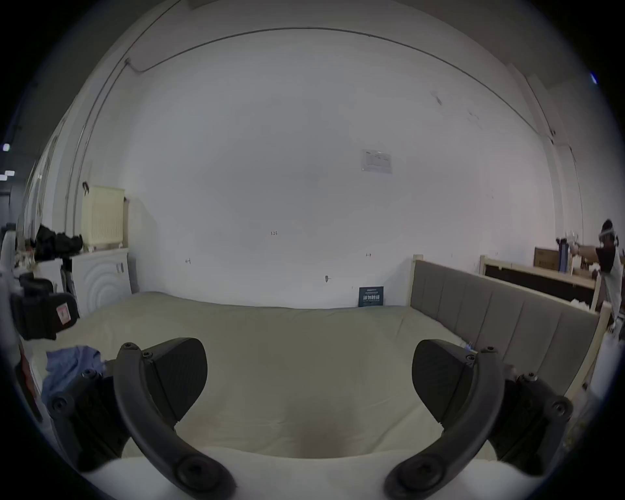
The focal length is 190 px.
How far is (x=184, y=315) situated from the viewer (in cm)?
84.1

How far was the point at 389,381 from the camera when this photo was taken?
1.510 ft

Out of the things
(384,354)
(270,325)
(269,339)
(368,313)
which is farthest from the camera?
(368,313)

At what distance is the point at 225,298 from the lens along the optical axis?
1143 millimetres

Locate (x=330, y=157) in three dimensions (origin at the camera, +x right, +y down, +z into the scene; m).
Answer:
(0.116, -0.600, 1.094)

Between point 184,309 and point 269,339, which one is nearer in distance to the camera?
point 269,339

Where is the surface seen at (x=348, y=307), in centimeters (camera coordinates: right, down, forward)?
(23.4, 37.0, 114.5)

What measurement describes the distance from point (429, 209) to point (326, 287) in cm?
92.3

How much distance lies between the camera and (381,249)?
1.15 m

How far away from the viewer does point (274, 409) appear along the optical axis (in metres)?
0.36

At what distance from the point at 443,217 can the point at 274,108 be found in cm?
146.9

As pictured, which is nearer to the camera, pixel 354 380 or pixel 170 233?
pixel 354 380

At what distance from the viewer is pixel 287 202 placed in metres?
1.11

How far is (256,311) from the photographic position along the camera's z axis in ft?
3.36

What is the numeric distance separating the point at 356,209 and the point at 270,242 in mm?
578

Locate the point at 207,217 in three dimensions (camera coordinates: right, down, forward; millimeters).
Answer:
(-702, -221, 1103)

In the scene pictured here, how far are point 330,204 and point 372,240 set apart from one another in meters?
0.35

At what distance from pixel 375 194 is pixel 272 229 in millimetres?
695

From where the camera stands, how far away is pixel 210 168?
1.08 meters

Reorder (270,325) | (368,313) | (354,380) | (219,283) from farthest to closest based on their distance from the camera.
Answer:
1. (219,283)
2. (368,313)
3. (270,325)
4. (354,380)

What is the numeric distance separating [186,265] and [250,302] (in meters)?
0.54

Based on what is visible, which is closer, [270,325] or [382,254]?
[270,325]

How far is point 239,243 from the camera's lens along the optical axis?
112.3 cm
